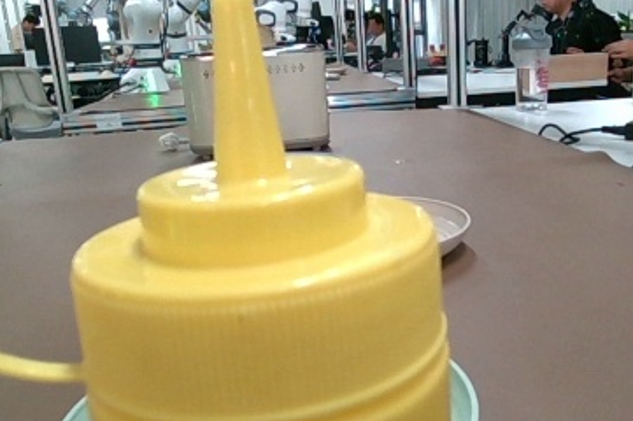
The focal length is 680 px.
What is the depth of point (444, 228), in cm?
64.5
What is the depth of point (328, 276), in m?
0.092
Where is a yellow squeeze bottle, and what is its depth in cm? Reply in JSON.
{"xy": [260, 418], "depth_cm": 9.2}
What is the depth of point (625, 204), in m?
0.744
